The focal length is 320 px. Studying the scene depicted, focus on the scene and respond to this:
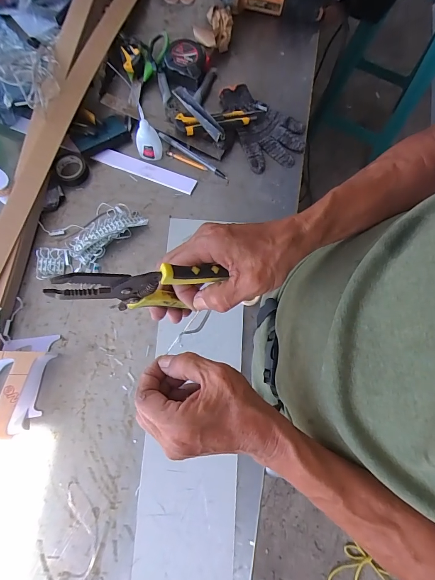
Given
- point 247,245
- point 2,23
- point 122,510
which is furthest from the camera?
point 2,23

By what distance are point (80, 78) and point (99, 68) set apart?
0.06 m

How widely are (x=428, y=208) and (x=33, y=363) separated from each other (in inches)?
20.51

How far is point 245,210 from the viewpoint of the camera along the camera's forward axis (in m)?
0.59

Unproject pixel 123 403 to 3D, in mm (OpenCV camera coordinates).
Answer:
(-146, 175, 495)

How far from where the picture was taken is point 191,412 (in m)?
0.25

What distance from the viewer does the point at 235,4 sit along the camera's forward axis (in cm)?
66.6

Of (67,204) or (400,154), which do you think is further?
(67,204)

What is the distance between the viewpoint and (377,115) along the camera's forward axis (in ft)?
5.18

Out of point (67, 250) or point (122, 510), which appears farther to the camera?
point (67, 250)

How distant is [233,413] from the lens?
258 millimetres

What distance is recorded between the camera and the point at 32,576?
0.43 m

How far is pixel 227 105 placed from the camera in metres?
0.62

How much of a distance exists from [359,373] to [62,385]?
0.43 meters

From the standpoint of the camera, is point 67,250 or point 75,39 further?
point 75,39

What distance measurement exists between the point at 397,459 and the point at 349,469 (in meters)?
0.04

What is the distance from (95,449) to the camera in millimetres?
475

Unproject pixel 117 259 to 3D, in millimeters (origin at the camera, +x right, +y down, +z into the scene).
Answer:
(-175, -53, 560)

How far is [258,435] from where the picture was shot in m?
0.26

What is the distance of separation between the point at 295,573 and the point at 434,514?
3.802ft

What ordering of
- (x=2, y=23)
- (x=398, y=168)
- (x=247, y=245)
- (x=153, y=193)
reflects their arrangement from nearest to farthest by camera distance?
(x=247, y=245), (x=398, y=168), (x=153, y=193), (x=2, y=23)

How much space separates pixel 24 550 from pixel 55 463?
0.11m

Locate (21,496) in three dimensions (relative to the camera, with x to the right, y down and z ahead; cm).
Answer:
(-28.1, 29.7, 45.8)
